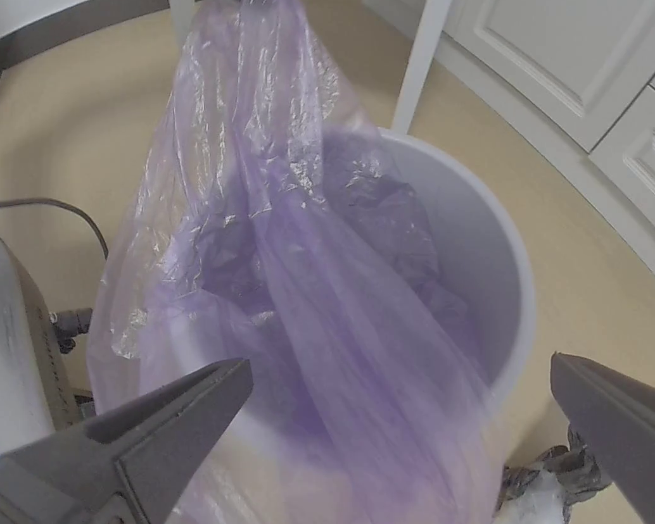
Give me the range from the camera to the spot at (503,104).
Close to 583 mm.
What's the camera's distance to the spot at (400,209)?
Maybe 242 mm.
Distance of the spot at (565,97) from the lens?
It's 443 mm away.
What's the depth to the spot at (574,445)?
279 mm from the camera.
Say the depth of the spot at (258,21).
Depth: 176 mm.
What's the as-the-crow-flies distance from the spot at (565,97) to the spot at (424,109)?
Best guess: 286 mm.
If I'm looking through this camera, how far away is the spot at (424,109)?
604 mm.
